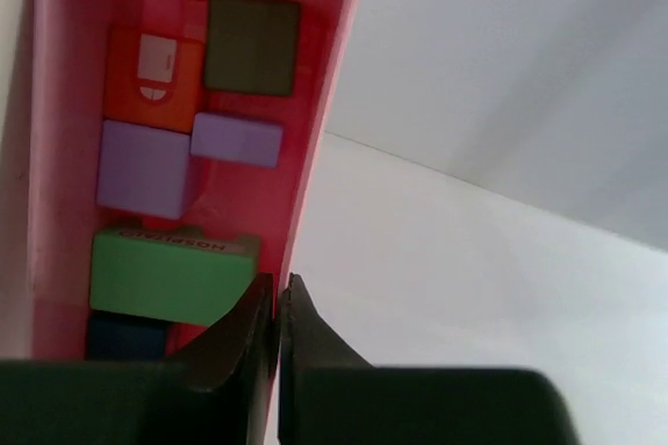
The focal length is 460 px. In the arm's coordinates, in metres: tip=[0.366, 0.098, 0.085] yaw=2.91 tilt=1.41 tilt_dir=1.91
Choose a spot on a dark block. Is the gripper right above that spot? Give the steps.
Dark block: pixel (252, 44)
Where the gripper would land: (72, 222)
Offset right in the picture ≈ 0.068 m
Offset up in the picture ≈ -0.015 m, after correcting for the viewing angle (in raw pixels, the point is above the landing spot)
Picture right, in the arm's axes = (cos(yaw), sin(yaw)) = (cos(2.91), sin(2.91)) = (-0.973, 0.230)
Picture up, in the arm's axes = (-sin(yaw), cos(yaw)) = (-0.230, -0.973)
Move = offset right × picture right + offset up × picture up = 0.068 × (-0.973, 0.230) + (-0.015) × (-0.230, -0.973) = (-0.063, 0.030) m
New position = tip + move = (0.366, 0.098) + (-0.063, 0.030) = (0.303, 0.128) m
Distance to move = √((-0.063)² + 0.030²) = 0.070 m
Lined up (within 0.02 m)? 0.070 ≥ 0.02, so no
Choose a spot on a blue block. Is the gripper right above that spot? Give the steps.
Blue block: pixel (128, 336)
Where the gripper would land: (72, 222)
Offset right in the picture ≈ -0.041 m, after correcting for the viewing angle (in raw pixels, the point is right of the landing spot)
Offset up in the picture ≈ -0.009 m
Picture right, in the arm's axes = (cos(yaw), sin(yaw)) = (cos(2.91), sin(2.91)) = (-0.973, 0.230)
Picture up, in the arm's axes = (-sin(yaw), cos(yaw)) = (-0.230, -0.973)
Move = offset right × picture right + offset up × picture up = -0.041 × (-0.973, 0.230) + (-0.009) × (-0.230, -0.973) = (0.042, -0.001) m
New position = tip + move = (0.366, 0.098) + (0.042, -0.001) = (0.408, 0.097) m
Distance to move = √(0.042² + (-0.001)²) = 0.042 m
Lined up (within 0.02 m)? 0.042 ≥ 0.02, so no
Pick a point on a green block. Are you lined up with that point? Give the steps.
Green block: pixel (172, 274)
Where the gripper would land: (72, 222)
Offset right in the picture ≈ -0.014 m, after correcting for the viewing angle (in raw pixels, the point is right of the landing spot)
Offset up in the picture ≈ -0.011 m
Picture right, in the arm's axes = (cos(yaw), sin(yaw)) = (cos(2.91), sin(2.91)) = (-0.973, 0.230)
Picture up, in the arm's axes = (-sin(yaw), cos(yaw)) = (-0.230, -0.973)
Move = offset right × picture right + offset up × picture up = -0.014 × (-0.973, 0.230) + (-0.011) × (-0.230, -0.973) = (0.016, 0.007) m
New position = tip + move = (0.366, 0.098) + (0.016, 0.007) = (0.382, 0.105) m
Distance to move = √(0.016² + 0.007²) = 0.017 m
Lined up (within 0.02 m)? 0.017 < 0.02, so yes
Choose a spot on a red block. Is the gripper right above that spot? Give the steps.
Red block: pixel (156, 63)
Where the gripper would land: (72, 222)
Offset right in the picture ≈ 0.054 m
Offset up in the picture ≈ -0.016 m, after correcting for the viewing angle (in raw pixels, the point is above the landing spot)
Picture right, in the arm's axes = (cos(yaw), sin(yaw)) = (cos(2.91), sin(2.91)) = (-0.973, 0.230)
Picture up, in the arm's axes = (-sin(yaw), cos(yaw)) = (-0.230, -0.973)
Move = offset right × picture right + offset up × picture up = 0.054 × (-0.973, 0.230) + (-0.016) × (-0.230, -0.973) = (-0.049, 0.028) m
New position = tip + move = (0.366, 0.098) + (-0.049, 0.028) = (0.317, 0.126) m
Distance to move = √((-0.049)² + 0.028²) = 0.056 m
Lined up (within 0.02 m)? 0.056 ≥ 0.02, so no
